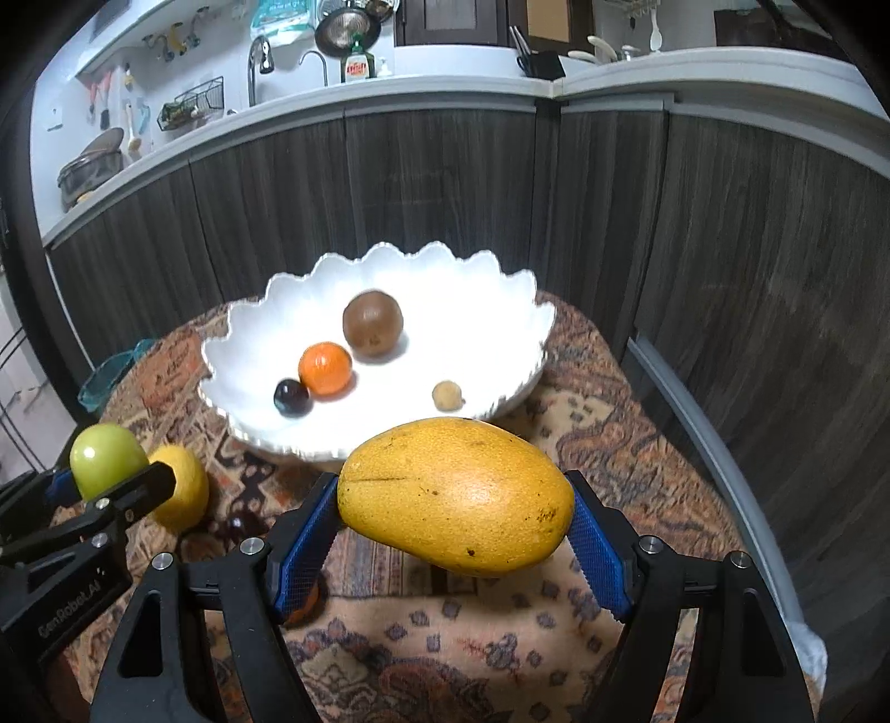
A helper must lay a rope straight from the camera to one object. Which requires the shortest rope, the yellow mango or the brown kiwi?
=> the yellow mango
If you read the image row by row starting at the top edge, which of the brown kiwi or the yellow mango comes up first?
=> the brown kiwi
